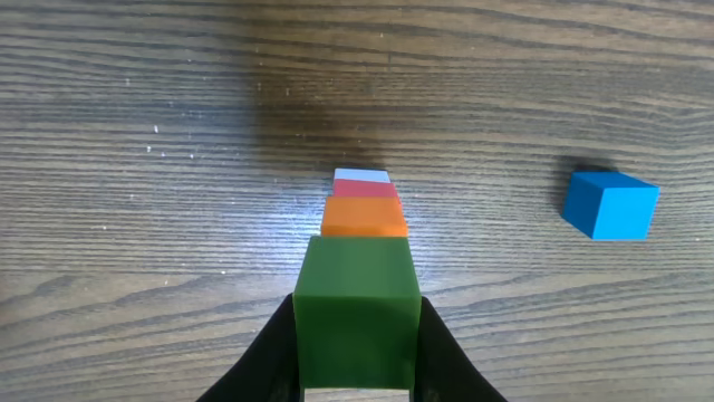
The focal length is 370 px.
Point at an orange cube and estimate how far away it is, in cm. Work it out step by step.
Location: (365, 217)
Endpoints: (324, 216), (403, 216)
Span in the image = 403 - 324 = 79 px
Real span ≈ 2.4 cm
Distance from the camera = focal length × real span / span in the image = 370 × 2.4 / 79 = 11.2 cm
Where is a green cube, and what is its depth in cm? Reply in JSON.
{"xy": [357, 293], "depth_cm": 8.0}
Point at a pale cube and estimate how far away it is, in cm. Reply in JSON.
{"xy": [360, 175], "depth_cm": 16.5}
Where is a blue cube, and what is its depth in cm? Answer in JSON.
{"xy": [609, 204], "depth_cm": 16.4}
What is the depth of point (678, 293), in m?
0.213
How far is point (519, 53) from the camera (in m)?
0.167
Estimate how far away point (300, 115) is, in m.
0.174
